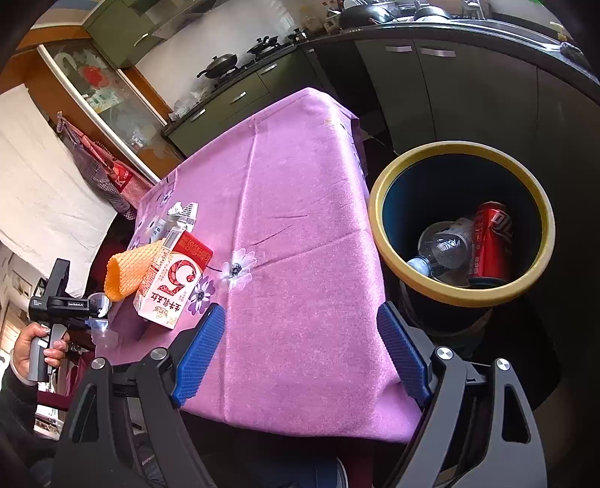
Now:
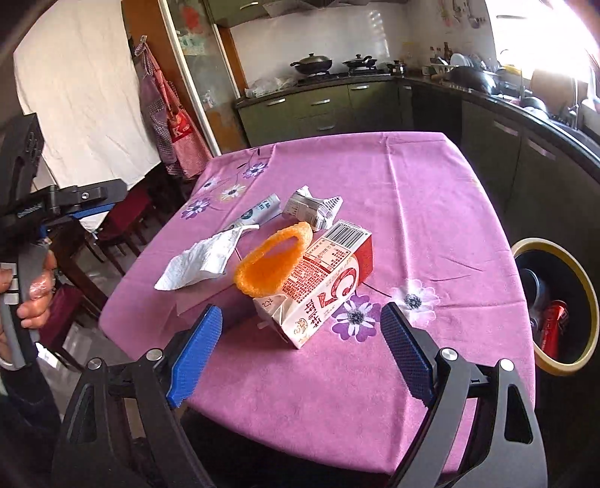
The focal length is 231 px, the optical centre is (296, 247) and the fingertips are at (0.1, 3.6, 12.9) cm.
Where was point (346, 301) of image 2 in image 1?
[196, 285]
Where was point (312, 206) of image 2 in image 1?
[175, 220]
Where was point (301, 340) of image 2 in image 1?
[168, 322]
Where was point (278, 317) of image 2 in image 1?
[138, 310]
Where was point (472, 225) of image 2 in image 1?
[309, 170]
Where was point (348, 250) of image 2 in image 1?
[169, 250]
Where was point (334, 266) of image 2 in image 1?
[160, 265]
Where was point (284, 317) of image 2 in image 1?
[139, 309]
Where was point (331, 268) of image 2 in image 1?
[159, 267]
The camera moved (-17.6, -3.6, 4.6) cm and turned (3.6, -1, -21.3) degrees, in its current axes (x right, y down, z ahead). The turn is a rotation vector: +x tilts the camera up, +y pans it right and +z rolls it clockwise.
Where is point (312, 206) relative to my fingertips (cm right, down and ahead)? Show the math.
In image 1: (175, 220)
Lens distortion: too large to triangulate
Depth ≈ 27.8 cm
Right of the camera = (x - centre x) * depth / focal length = (312 - 296) * 27.8 / 231 = 1.9 cm
Down from the camera = (y - centre y) * depth / focal length = (206 - 247) * 27.8 / 231 = -4.9 cm
Offset = (right, down, depth) - fingertips = (1.9, -4.9, 27.8) - (0.1, 3.6, 12.9) = (1.8, -8.5, 14.9) cm
Is that point where the fingertips would close? no
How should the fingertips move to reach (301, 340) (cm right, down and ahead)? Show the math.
In image 1: (168, 322)
Lens distortion: too large to triangulate
Depth ≈ 18.5 cm
Right of the camera ≈ 0.4 cm
Down from the camera ≈ 7.8 cm
Offset = (right, down, depth) - fingertips = (0.4, 7.8, 18.5) - (0.1, 3.6, 12.9) = (0.3, 4.2, 5.6) cm
Is that point where the fingertips would close? no
